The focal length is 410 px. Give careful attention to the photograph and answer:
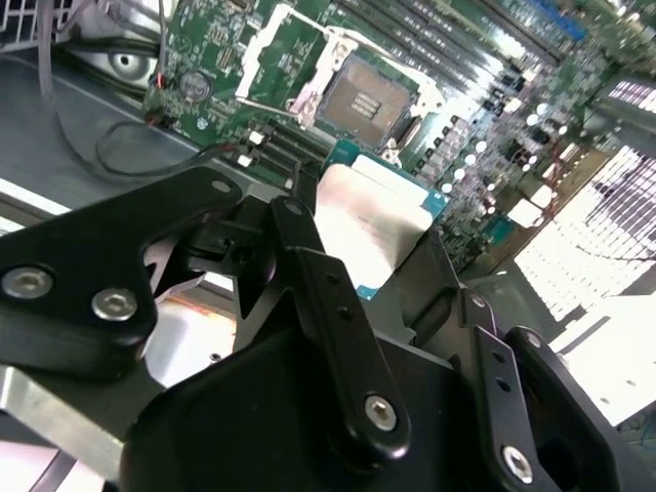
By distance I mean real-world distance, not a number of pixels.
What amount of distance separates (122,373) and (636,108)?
32.0 cm

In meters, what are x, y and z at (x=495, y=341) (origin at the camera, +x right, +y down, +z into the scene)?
(0.041, 0.024, 0.098)

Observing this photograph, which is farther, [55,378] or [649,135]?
[649,135]

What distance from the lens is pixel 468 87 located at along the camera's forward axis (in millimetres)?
292

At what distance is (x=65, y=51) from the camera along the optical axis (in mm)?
292

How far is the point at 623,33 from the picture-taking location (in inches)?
8.77

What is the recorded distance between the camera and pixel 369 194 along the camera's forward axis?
141 mm

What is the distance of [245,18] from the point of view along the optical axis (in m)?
0.27

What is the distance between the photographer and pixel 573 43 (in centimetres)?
27.8

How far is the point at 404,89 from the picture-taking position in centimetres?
29.2

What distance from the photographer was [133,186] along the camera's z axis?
23.6 centimetres

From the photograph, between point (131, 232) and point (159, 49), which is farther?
point (159, 49)

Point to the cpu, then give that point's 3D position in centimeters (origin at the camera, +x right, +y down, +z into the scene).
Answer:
(374, 221), at (1.7, -0.8, 14.5)

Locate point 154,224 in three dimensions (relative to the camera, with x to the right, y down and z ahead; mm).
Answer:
(-36, -4, 85)

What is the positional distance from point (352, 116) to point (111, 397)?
27.2 cm

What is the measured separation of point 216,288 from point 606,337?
32.7 cm

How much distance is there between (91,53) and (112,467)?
325 mm

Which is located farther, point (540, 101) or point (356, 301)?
point (540, 101)
